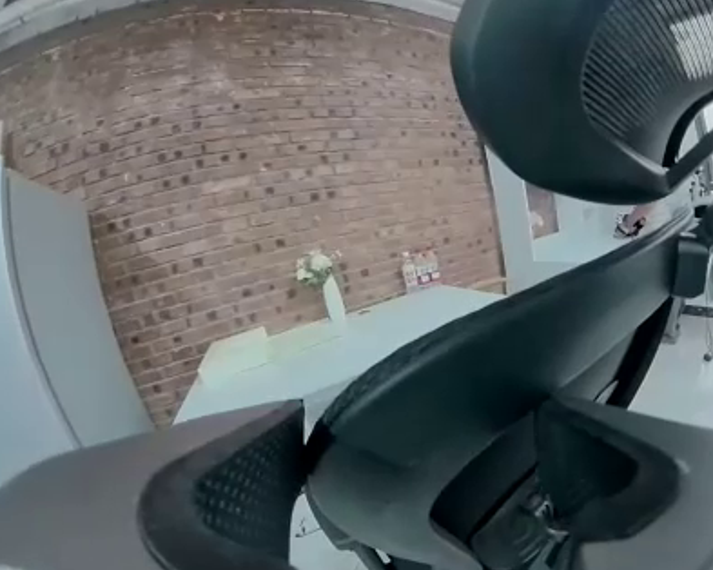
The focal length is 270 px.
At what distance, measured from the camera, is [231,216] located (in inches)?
47.25

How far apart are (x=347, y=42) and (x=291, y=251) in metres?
1.199

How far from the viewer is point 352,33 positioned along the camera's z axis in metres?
1.243

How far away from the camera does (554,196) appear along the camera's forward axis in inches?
70.53

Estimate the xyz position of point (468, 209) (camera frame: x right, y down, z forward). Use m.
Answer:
(0.695, -0.481, 1.585)

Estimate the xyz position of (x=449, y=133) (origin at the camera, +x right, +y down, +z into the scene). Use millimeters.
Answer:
(539, -953, 1494)

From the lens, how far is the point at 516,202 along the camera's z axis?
1431 mm

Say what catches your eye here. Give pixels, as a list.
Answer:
- headrest [652,29]

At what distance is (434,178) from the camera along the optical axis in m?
1.489

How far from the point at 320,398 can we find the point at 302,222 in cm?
81.9

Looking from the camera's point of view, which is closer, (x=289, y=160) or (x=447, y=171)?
(x=289, y=160)

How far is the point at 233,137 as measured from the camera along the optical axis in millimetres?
1157

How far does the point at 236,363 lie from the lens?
0.964 m

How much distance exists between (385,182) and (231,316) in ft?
3.274

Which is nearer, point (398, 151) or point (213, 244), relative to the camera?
point (213, 244)

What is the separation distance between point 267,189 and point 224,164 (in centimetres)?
22.7

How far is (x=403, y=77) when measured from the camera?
53.73 inches
